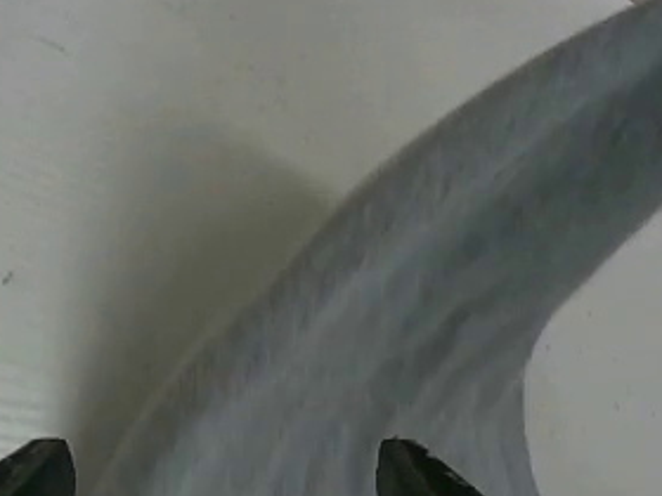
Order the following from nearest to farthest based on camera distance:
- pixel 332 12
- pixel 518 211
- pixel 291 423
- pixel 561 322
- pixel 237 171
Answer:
1. pixel 518 211
2. pixel 291 423
3. pixel 237 171
4. pixel 332 12
5. pixel 561 322

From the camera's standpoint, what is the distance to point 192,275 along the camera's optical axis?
32.6cm

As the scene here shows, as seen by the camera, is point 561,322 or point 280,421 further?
point 561,322

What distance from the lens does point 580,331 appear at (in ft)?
1.711

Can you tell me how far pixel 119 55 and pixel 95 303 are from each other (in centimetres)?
9.5

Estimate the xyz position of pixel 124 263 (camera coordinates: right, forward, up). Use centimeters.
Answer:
(-7.0, 30.6, -0.5)

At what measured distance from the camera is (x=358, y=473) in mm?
330

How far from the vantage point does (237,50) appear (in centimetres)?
38.0

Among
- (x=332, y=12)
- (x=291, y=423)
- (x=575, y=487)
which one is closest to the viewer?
(x=291, y=423)

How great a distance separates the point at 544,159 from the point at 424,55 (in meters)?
0.220

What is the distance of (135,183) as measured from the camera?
0.320 meters

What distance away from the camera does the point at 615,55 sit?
260 mm

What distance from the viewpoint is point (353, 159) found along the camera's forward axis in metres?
0.416

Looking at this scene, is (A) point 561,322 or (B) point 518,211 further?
(A) point 561,322

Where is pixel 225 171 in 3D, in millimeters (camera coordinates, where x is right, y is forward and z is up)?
(-41, 355, 29)

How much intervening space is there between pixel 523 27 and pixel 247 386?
359 mm

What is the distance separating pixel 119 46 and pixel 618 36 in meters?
0.170

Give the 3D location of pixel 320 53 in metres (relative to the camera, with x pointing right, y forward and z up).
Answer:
(-0.006, 0.421, 0.085)

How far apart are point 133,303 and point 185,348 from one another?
25 mm

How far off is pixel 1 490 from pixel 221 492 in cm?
18.5

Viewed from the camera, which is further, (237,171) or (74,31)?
(237,171)

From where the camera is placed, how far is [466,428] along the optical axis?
381 mm

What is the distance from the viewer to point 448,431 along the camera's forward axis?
1.209 feet
